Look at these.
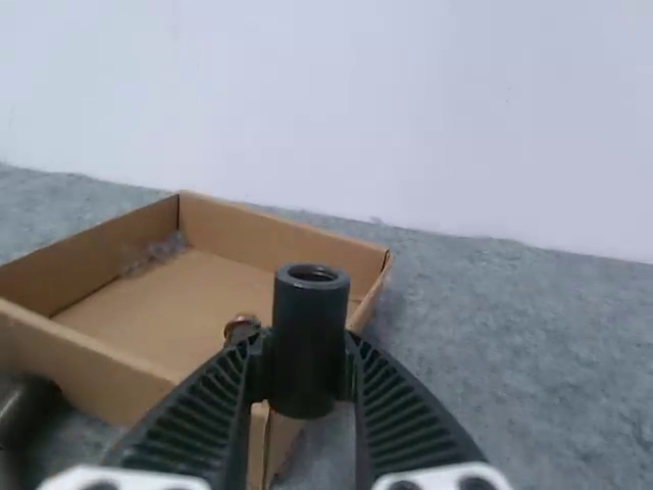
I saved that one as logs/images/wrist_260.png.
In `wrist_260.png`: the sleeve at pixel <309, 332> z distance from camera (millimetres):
113
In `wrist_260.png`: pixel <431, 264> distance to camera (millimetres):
391
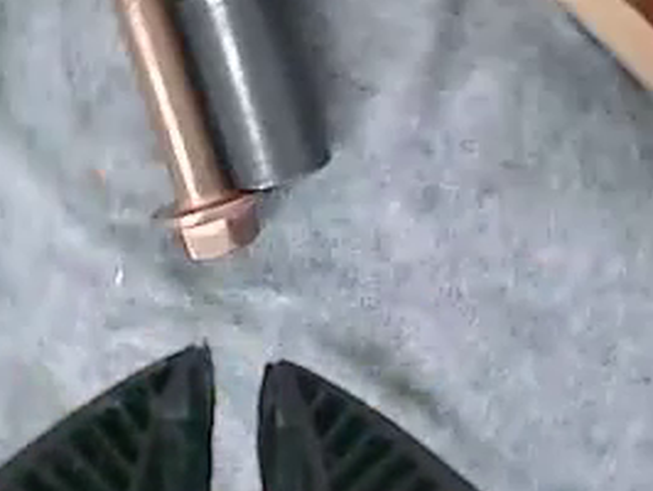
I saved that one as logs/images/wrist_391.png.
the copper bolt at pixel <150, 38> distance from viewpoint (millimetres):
191
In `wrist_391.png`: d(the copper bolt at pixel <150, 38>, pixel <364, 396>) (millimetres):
81
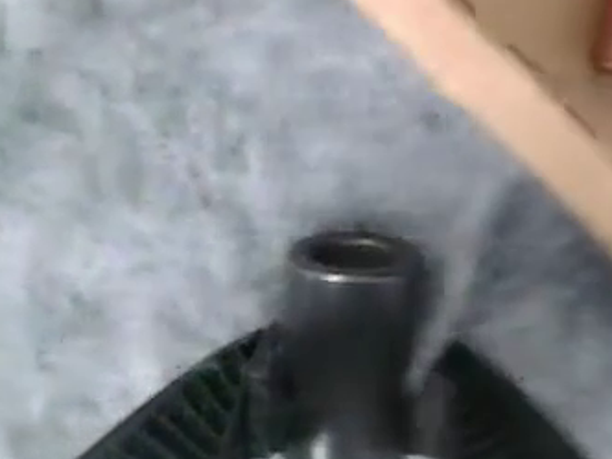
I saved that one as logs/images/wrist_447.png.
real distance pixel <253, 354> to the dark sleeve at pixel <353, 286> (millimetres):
20
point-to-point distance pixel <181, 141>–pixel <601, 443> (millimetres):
85
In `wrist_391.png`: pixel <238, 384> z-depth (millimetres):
219
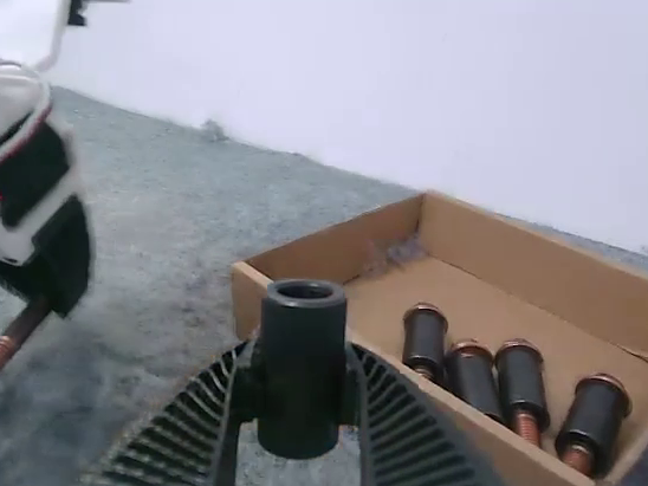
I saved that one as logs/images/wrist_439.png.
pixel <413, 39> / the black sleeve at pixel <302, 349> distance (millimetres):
391
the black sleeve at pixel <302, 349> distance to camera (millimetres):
113
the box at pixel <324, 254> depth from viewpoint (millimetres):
311
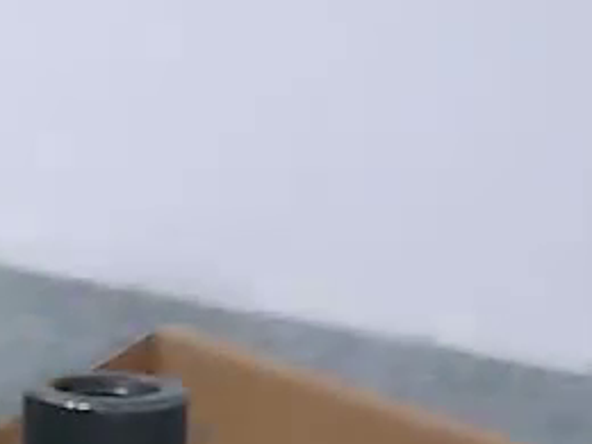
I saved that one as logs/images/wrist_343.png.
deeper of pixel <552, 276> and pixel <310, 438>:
pixel <552, 276>
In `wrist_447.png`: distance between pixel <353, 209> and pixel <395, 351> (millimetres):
28
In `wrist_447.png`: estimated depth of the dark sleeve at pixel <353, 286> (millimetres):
114
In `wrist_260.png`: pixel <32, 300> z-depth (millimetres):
280
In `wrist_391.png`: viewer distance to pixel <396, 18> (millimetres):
198
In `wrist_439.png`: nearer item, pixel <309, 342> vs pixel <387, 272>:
pixel <309, 342>
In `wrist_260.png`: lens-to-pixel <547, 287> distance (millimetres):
375
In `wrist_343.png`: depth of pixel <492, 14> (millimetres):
407
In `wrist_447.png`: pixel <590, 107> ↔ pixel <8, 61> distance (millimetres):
92
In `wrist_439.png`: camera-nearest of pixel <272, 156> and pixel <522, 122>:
pixel <522, 122>
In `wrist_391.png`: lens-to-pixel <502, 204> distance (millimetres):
209
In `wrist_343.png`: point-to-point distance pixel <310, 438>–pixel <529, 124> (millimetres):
166
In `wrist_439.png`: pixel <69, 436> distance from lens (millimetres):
209
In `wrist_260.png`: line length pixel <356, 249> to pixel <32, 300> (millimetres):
202
